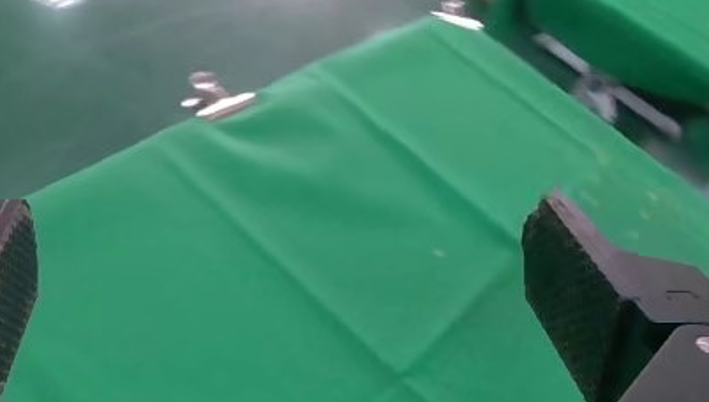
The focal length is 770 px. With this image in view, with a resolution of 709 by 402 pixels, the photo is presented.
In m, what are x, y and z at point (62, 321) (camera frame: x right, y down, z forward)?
(-0.245, 0.102, 0.616)

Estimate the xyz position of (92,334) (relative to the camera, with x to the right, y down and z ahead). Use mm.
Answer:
(-220, 112, 621)

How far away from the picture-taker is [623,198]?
112.0cm

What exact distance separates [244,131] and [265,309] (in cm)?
24.1

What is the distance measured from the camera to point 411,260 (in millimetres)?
847

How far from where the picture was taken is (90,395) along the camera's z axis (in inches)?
23.03

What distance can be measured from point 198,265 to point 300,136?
0.819ft

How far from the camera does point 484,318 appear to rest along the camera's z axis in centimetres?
83.3

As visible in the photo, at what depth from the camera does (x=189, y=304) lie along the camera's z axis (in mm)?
689

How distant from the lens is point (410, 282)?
821 mm

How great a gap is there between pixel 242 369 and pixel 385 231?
26.0 cm

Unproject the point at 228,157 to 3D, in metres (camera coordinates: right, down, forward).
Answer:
(-0.140, -0.047, 0.830)

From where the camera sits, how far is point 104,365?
0.613m

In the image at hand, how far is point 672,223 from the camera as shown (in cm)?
113.3

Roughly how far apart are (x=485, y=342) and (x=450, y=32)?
58.3 cm

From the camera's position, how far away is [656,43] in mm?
1718
